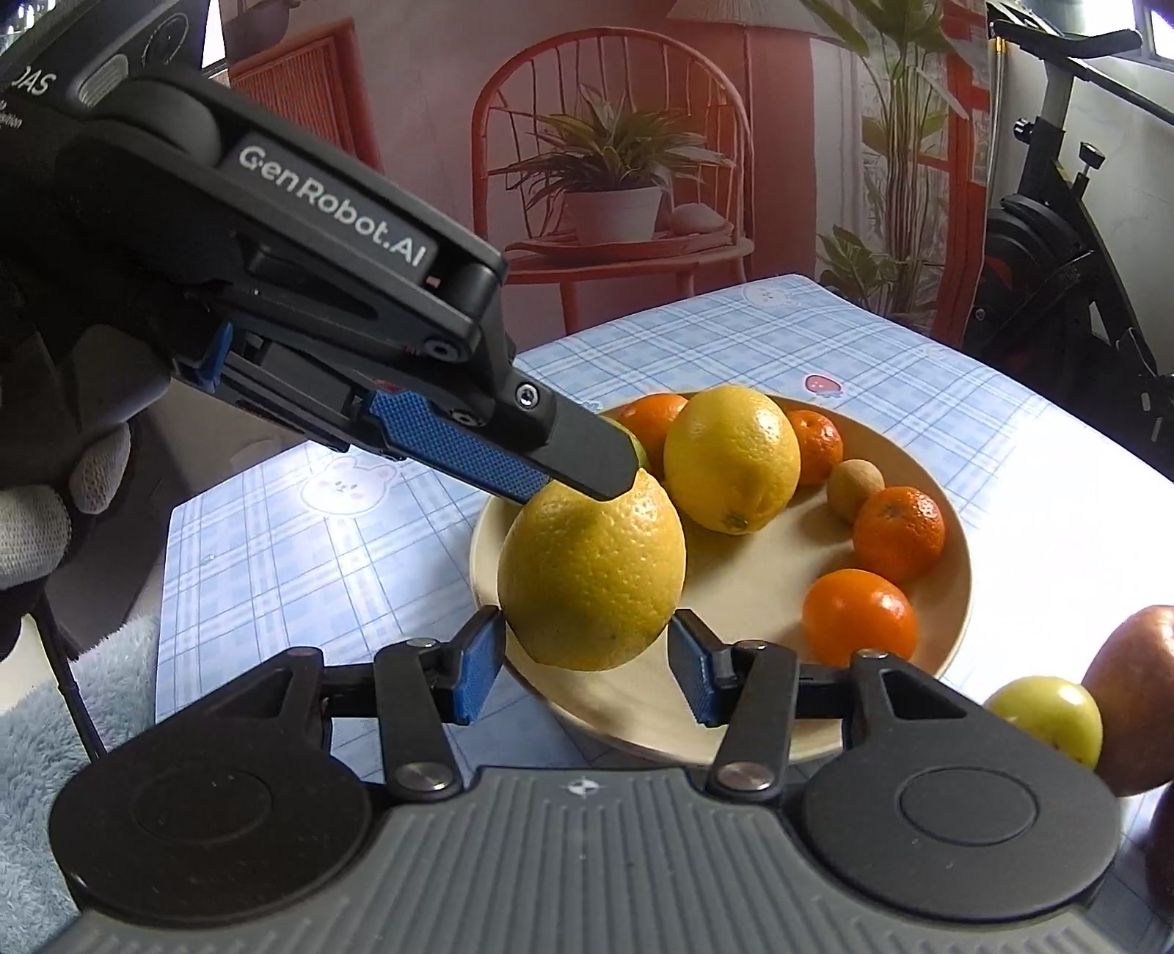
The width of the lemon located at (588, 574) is 4.7 cm.
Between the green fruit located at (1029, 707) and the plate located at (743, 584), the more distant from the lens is the plate.
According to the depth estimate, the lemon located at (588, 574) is 12.3 cm from the camera.
